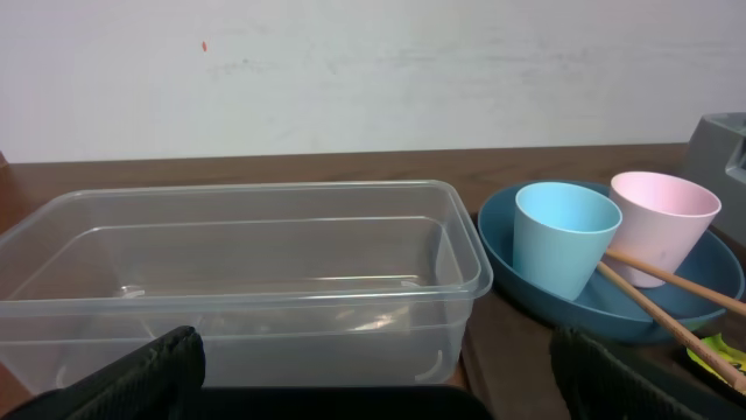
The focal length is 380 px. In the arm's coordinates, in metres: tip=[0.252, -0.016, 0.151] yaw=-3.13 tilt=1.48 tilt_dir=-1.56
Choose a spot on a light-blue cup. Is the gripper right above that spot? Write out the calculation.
Light-blue cup: at (568, 217)
Where the gripper would land: below the picture
Offset right in the picture ≈ 0.166 m
Offset up in the picture ≈ 0.210 m
Picture right, in the arm's axes = (cos(yaw), sin(yaw)) = (cos(-3.13), sin(-3.13)) = (-1.000, -0.012)
Picture up, in the arm's axes = (-sin(yaw), cos(yaw)) = (0.012, -1.000)
Move = offset right × picture right + offset up × picture up = 0.166 × (-1.000, -0.012) + 0.210 × (0.012, -1.000) = (-0.163, -0.212) m
New position = tip + move = (0.252, -0.016) + (-0.163, -0.212) = (0.089, -0.228) m
Length of the move = √((-0.163)² + (-0.212)²) = 0.267 m
Lined up (within 0.02 m)? 0.267 ≥ 0.02, so no
